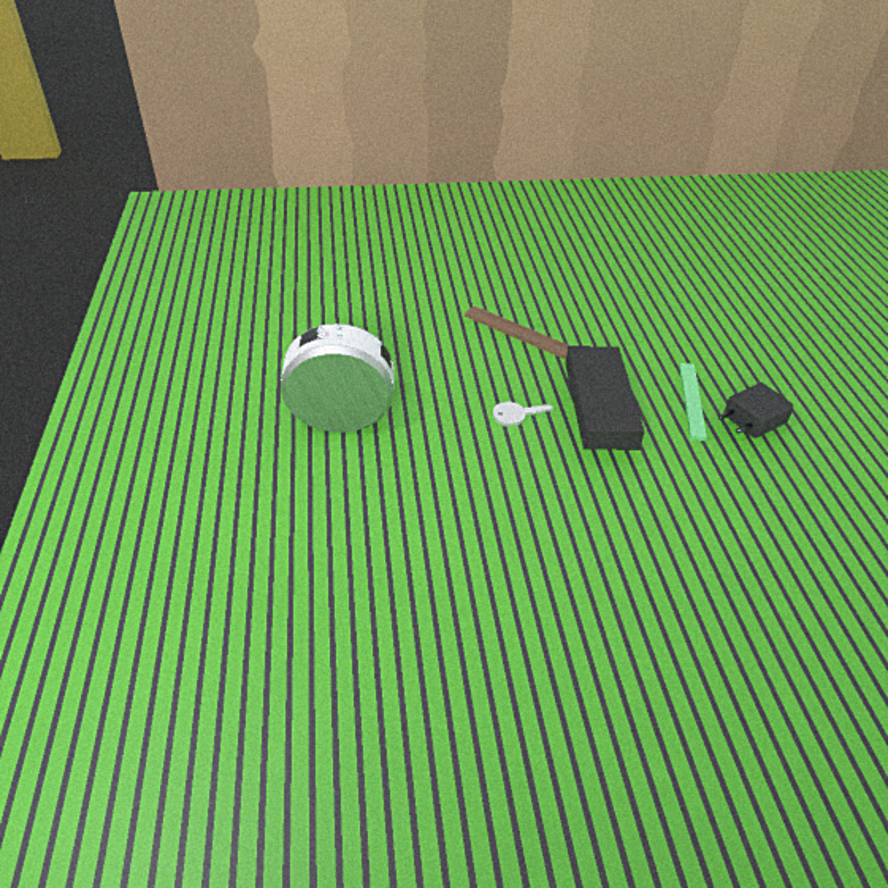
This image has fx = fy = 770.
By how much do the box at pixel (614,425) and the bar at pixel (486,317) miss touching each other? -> 0.5 cm
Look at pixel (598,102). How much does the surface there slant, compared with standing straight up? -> 0 degrees
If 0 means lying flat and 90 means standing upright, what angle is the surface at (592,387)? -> 0 degrees
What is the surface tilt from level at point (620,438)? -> 87 degrees
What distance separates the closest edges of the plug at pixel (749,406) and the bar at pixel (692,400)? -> 1.1 cm
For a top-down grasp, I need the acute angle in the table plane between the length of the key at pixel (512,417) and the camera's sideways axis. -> 32 degrees
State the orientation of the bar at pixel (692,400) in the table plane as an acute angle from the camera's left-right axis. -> 82 degrees
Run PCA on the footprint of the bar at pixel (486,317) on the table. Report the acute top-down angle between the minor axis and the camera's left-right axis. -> 56 degrees
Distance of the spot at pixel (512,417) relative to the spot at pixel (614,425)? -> 8.2 cm
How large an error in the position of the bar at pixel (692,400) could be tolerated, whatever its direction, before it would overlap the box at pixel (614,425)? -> 4.4 cm
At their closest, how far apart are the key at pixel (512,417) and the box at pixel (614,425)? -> 1.8 cm
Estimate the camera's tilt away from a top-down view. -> 47 degrees
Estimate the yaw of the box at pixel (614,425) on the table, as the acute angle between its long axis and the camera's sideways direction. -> 89 degrees
